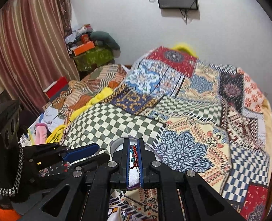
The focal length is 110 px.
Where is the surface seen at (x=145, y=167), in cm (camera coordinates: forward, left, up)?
(7.5, -0.8, -4.2)

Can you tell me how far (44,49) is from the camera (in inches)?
41.77

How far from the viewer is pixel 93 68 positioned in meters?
1.115

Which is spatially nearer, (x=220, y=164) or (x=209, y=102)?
(x=220, y=164)

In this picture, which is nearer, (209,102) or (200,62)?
(209,102)

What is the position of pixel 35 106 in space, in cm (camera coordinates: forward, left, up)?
(113.6, 144.4, 7.3)

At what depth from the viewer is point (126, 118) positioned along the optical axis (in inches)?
10.93

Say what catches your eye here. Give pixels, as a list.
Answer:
- red beaded cord bracelet (134,155)

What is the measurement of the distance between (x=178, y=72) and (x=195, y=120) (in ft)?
0.975

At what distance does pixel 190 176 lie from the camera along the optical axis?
60mm

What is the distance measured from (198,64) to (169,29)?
808mm

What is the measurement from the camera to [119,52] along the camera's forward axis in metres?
1.535

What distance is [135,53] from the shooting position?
142.5cm

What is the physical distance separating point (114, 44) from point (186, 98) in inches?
55.79

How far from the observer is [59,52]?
4.101ft

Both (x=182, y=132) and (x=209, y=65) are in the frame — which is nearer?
(x=182, y=132)

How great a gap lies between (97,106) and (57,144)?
0.195 m

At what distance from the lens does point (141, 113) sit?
291 millimetres
